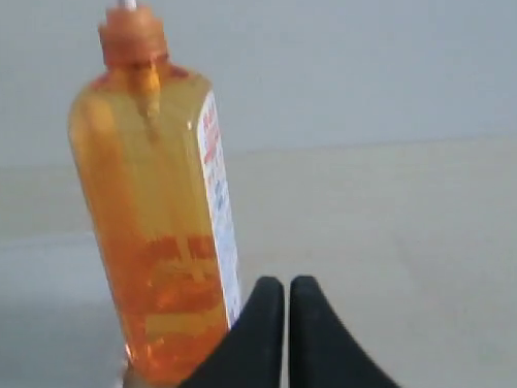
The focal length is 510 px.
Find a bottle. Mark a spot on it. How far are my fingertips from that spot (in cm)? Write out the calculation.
Where the fingertips would meet: at (292, 311), depth ≈ 12.0 cm
Bottle: at (162, 218), depth ≈ 30.1 cm
Forward = object depth − fingertip depth = 30.1 − 12.0 = 18.1 cm
Right of the fingertips ≈ -7.7 cm
Down from the fingertips ≈ -0.7 cm
Straight-line distance = √(forward² + right² + down²) = √(18.1² + (-7.7)² + (-0.7)²) = 19.7 cm
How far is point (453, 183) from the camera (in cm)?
60.5
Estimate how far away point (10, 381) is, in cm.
37.2
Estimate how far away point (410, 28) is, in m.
0.630
